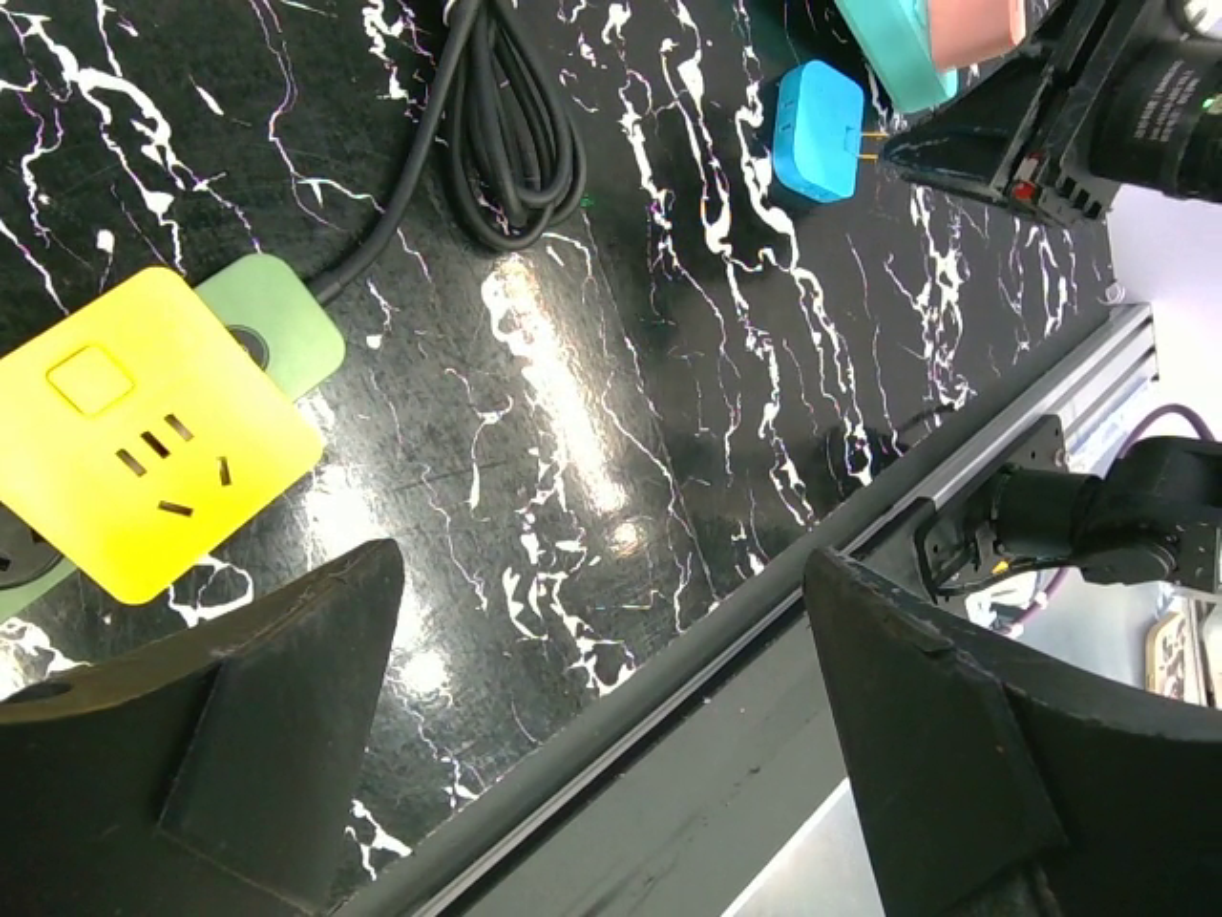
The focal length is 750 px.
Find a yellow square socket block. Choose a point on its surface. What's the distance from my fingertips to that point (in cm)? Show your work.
Where the fingertips would meet: pixel (604, 562), depth: about 14.9 cm
Yellow square socket block: pixel (144, 449), depth: about 16.9 cm
Forward = object depth - fingertip depth = 16.9 - 14.9 = 2.0 cm
Right of the fingertips: about -10.6 cm
Down from the fingertips: about -2.3 cm
Distance = sqrt(forward^2 + right^2 + down^2) = sqrt(2.0^2 + (-10.6)^2 + (-2.3)^2) = 11.0 cm
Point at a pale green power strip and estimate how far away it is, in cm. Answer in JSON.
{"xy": [277, 325], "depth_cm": 24.1}
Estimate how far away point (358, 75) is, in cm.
27.7
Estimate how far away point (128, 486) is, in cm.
16.8
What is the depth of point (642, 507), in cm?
36.8
